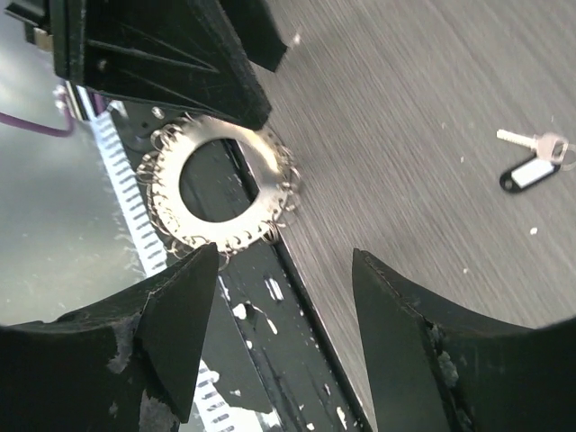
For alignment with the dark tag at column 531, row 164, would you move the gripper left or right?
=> right
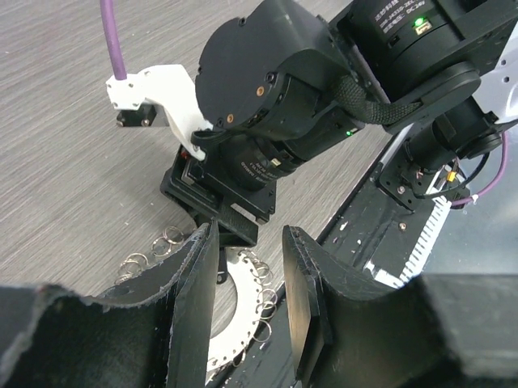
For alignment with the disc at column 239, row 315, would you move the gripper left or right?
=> left
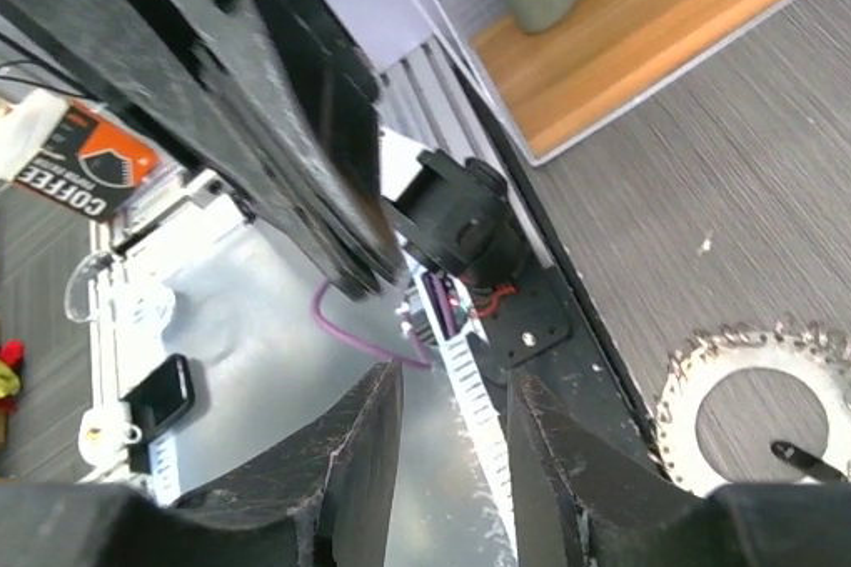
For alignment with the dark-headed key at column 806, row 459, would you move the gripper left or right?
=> right
